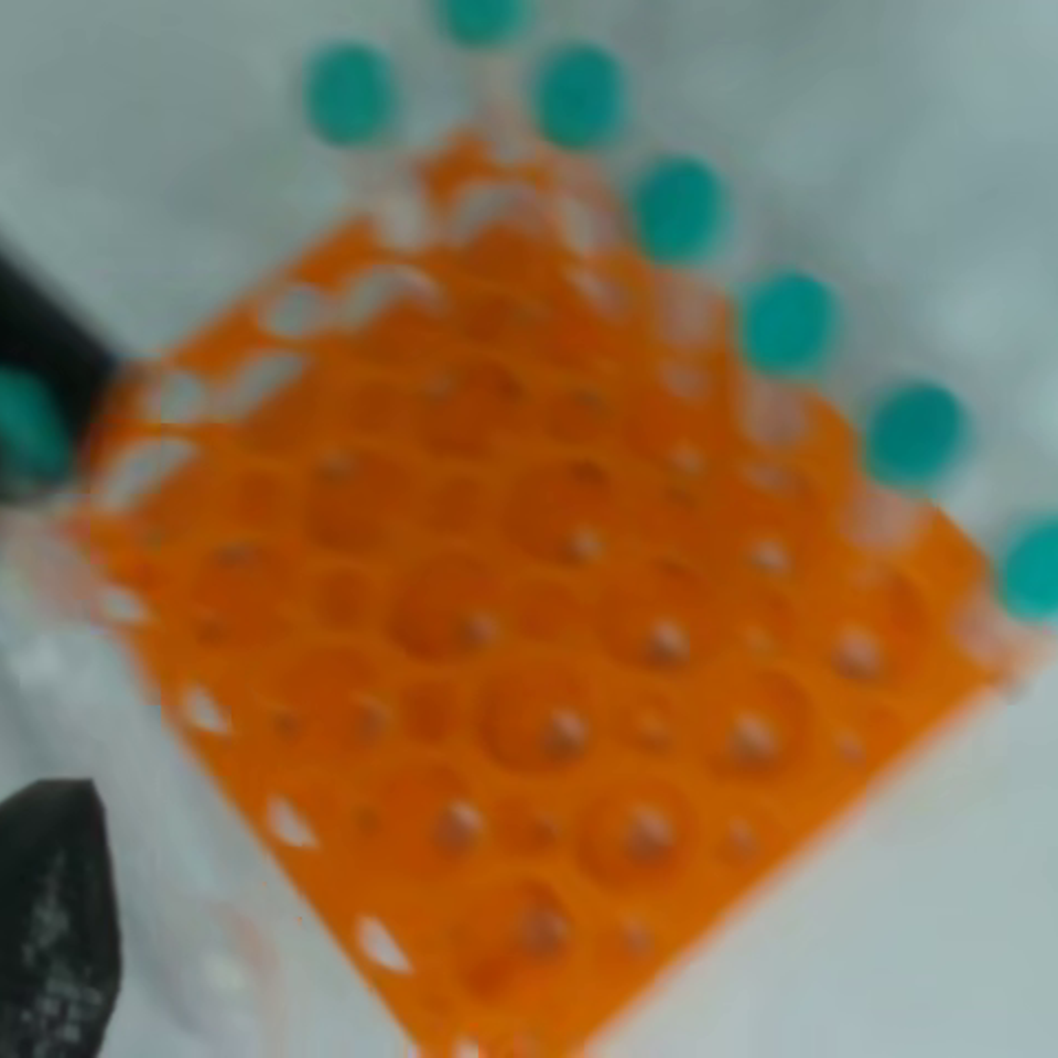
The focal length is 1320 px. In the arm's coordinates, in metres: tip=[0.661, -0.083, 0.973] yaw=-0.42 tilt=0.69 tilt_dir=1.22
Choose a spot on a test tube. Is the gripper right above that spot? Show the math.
Test tube: at (787, 309)
Where the gripper would land: (649, 919)
Gap right in the image ≈ 0.042 m
Gap up in the image ≈ 0.162 m
Image right, in the arm's axes = (cos(yaw), sin(yaw)) = (cos(-0.42), sin(-0.42)) = (0.913, -0.408)
Image up, in the arm's axes = (-sin(yaw), cos(yaw)) = (0.408, 0.913)
Move = gap right × image right + gap up × image up = 0.042 × (0.913, -0.408) + 0.162 × (0.408, 0.913) = (0.104, 0.131) m
New position = tip + move = (0.661, -0.083) + (0.104, 0.131) = (0.765, 0.048) m
Length of the move = √(0.104² + 0.131²) = 0.167 m
Lined up (within 0.02 m)? 0.167 ≥ 0.02, so no
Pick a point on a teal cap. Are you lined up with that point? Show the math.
Teal cap: at (351, 100)
Where the gripper would land: (649, 919)
Gap right in the image ≈ -0.087 m
Gap up in the image ≈ 0.246 m
Image right, in the arm's axes = (cos(yaw), sin(yaw)) = (cos(-0.42), sin(-0.42)) = (0.913, -0.408)
Image up, in the arm's axes = (-sin(yaw), cos(yaw)) = (0.408, 0.913)
Move = gap right × image right + gap up × image up = -0.087 × (0.913, -0.408) + 0.246 × (0.408, 0.913) = (0.021, 0.260) m
New position = tip + move = (0.661, -0.083) + (0.021, 0.260) = (0.682, 0.177) m
Length of the move = √(0.021² + 0.260²) = 0.261 m
Lined up (within 0.02 m)? 0.261 ≥ 0.02, so no
